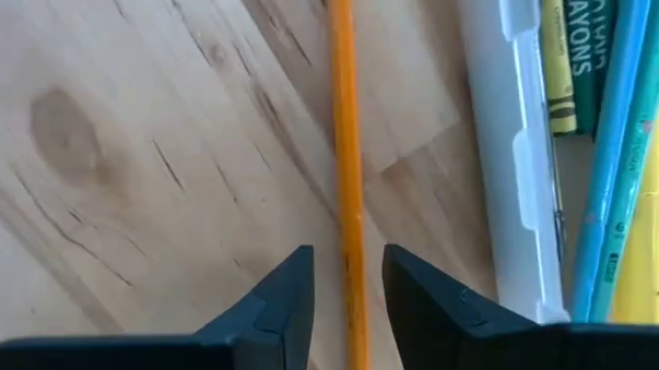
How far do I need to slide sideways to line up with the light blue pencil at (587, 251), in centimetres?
7.8 cm right
